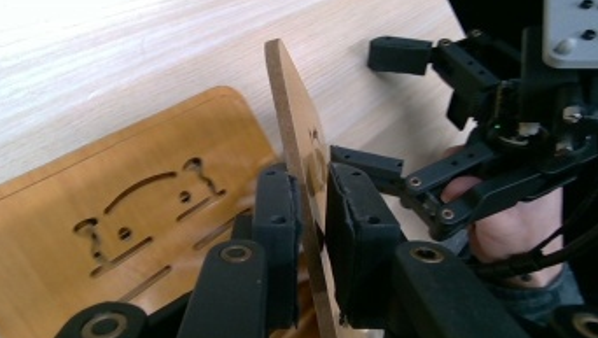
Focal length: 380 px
**Question:** What distance separates the surface at (436, 296) from the camera? Roughly is fine.
**Answer:** It's roughly 6 cm from the lens.

**Question:** What distance separates the surface at (362, 310) from the camera? Roughly is fine.
**Answer:** It's roughly 8 cm from the lens.

**Question:** What distance separates the surface at (14, 144) from the camera? Roughly is fine.
**Answer:** It's roughly 15 cm from the lens.

**Question:** What distance separates the surface at (436, 172) from the camera? Roughly is fine.
**Answer:** It's roughly 20 cm from the lens.

**Question:** What distance separates the surface at (76, 114) from the camera? Roughly is fine.
**Answer:** It's roughly 16 cm from the lens.

